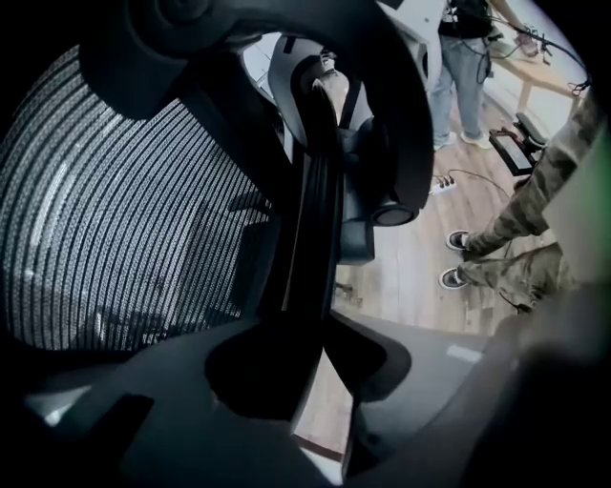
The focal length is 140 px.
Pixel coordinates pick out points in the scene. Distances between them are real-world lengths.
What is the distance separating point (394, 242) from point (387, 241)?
48mm

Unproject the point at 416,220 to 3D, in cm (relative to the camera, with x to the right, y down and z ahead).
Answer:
(69.6, -14.0, 77.4)

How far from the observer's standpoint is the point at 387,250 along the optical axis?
0.829 meters

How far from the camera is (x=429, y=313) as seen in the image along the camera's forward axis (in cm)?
60.5

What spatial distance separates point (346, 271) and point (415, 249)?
1.501 feet

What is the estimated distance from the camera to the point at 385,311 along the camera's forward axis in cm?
73.4

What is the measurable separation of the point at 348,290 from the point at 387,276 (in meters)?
0.253

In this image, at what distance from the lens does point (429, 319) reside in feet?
1.945

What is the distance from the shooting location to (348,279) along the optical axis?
90.5 centimetres

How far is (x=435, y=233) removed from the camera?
2.280 ft

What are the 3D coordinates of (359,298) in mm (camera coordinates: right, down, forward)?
(331, 350, 835)

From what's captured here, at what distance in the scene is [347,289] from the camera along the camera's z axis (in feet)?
2.922

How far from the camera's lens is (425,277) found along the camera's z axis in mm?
671

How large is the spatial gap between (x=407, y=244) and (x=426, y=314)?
42.0 cm

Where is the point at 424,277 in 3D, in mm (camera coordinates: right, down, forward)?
(670, 199, 673)

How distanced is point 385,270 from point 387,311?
0.244 meters

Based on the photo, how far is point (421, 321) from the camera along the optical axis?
2.008 feet
